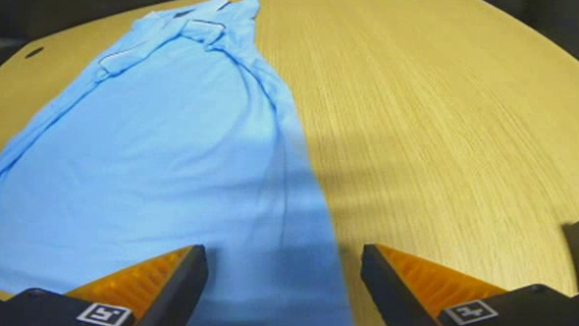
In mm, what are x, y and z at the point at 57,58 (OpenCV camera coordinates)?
(-507, -249, 447)

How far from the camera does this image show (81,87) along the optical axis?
33.0 cm

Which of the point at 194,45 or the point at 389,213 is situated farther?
the point at 194,45

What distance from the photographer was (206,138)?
0.799 ft

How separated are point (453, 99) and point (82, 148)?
1.227ft

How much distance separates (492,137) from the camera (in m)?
0.208

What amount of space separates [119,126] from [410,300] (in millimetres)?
300

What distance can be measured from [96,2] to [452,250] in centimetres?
85.3

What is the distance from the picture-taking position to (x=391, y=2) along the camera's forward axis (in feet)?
1.400

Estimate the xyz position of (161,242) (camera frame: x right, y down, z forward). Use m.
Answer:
(-0.086, 0.062, 0.181)

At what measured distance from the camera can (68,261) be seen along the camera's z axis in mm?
167

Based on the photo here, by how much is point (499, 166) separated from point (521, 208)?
4.5 centimetres

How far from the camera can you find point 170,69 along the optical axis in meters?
0.337

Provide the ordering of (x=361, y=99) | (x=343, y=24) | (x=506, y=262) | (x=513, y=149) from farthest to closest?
(x=343, y=24) → (x=361, y=99) → (x=513, y=149) → (x=506, y=262)

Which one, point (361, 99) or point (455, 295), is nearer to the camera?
point (455, 295)

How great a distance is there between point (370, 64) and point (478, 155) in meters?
0.163

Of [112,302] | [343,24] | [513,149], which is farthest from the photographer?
[343,24]

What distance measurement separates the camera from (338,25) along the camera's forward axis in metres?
0.375

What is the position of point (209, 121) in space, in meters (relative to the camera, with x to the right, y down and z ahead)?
(-0.072, -0.042, 0.259)

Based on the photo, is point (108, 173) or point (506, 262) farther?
point (108, 173)

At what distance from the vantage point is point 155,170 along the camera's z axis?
0.224 meters

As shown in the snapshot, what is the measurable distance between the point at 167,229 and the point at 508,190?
250 millimetres

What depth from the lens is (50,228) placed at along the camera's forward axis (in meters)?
0.186
